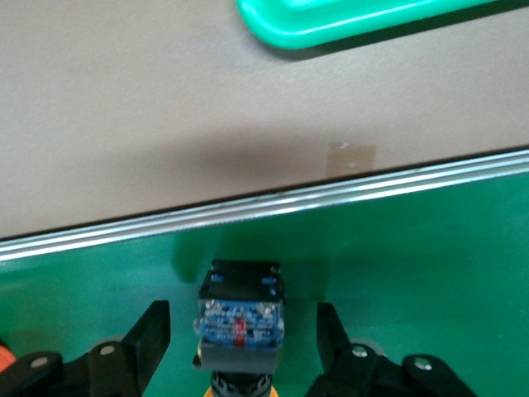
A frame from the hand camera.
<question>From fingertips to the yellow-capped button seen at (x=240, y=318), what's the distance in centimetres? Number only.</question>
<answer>4.5</answer>
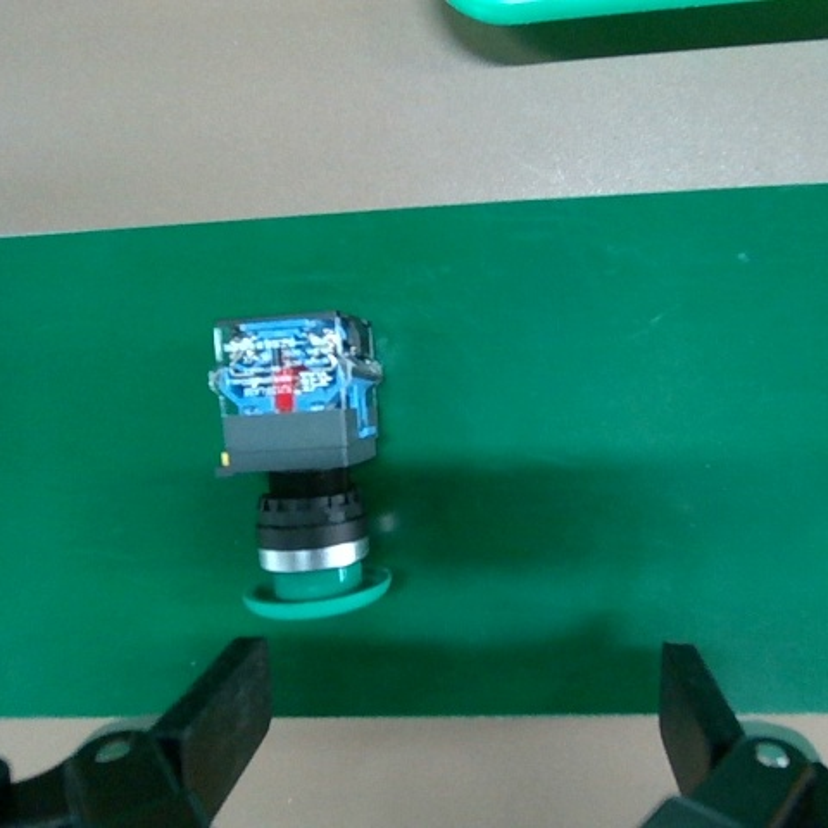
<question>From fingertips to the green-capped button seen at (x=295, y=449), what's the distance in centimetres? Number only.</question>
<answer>7.0</answer>
